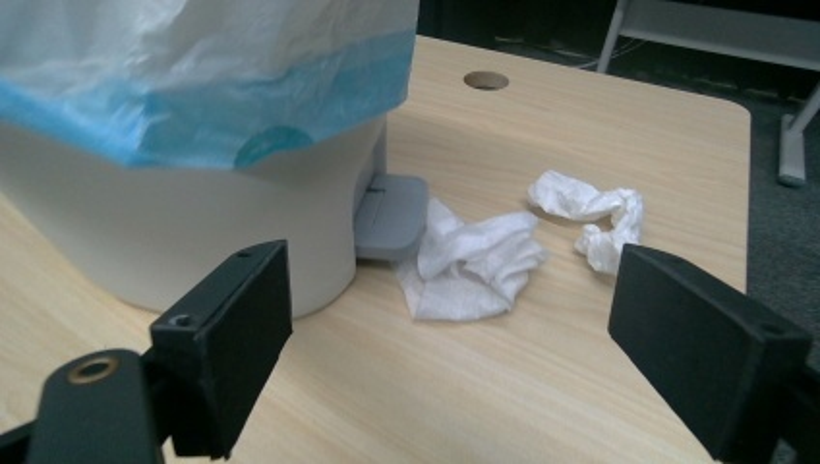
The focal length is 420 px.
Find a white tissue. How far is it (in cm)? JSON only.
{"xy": [465, 275], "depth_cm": 24.3}
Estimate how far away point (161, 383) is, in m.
0.06
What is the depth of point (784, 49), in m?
1.52
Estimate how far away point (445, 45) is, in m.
0.54
